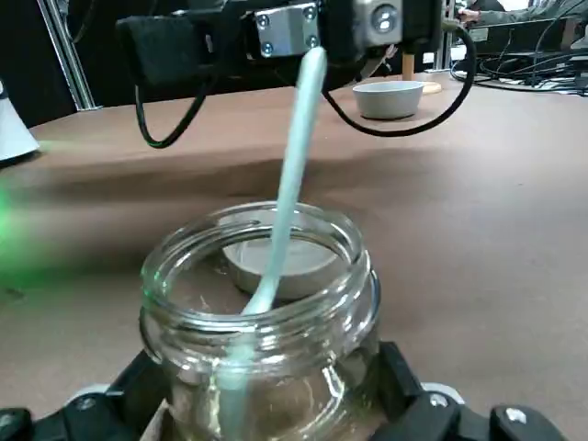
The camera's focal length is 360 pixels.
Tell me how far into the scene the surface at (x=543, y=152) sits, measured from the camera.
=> It's about 37.6 cm away.
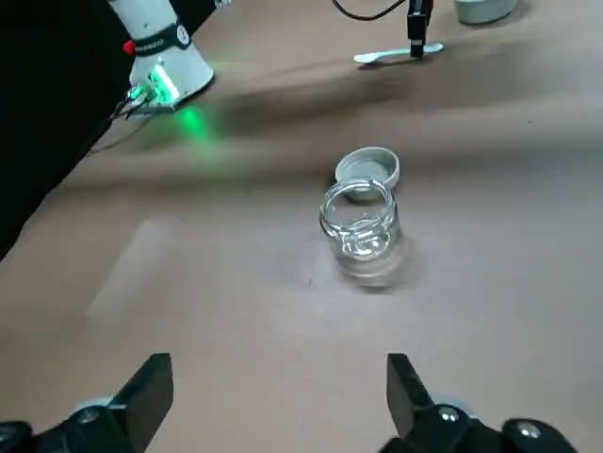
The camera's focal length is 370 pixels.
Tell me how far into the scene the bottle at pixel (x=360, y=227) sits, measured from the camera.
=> It's about 39.3 cm away.
